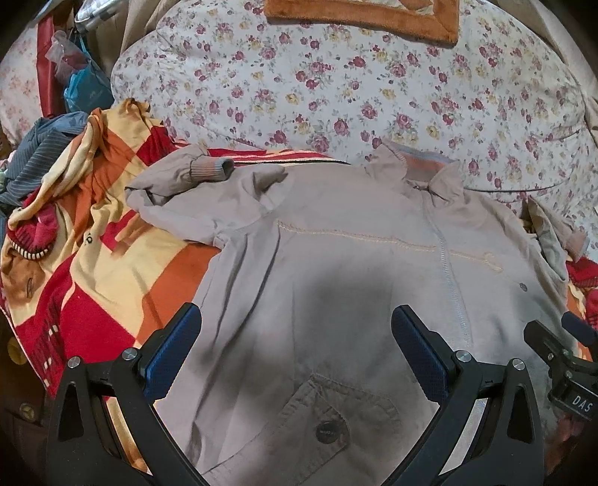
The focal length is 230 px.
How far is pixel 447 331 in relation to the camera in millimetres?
157

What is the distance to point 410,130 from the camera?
1.066ft

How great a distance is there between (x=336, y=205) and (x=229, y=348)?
0.200m

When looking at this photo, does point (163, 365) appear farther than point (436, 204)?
No

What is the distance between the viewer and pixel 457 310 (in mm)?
171

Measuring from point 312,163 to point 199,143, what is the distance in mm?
255

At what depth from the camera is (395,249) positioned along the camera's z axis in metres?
0.222

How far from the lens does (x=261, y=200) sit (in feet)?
0.912

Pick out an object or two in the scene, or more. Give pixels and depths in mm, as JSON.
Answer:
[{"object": "grey-beige zip jacket", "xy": [336, 254], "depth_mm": 215}, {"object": "floral quilt", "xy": [336, 82], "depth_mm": 334}]

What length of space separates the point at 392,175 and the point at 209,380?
0.348 metres

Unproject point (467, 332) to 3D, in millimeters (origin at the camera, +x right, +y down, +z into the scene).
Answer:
(151, 75, 153)

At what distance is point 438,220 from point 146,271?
14.30 inches

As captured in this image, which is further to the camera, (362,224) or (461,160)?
(461,160)

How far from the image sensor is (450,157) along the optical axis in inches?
12.52

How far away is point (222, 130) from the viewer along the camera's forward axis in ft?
1.319

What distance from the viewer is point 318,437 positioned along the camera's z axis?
11.1cm

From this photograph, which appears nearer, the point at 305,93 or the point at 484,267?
the point at 484,267

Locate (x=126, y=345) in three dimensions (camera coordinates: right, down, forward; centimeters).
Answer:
(-15.6, 9.0, 15.6)
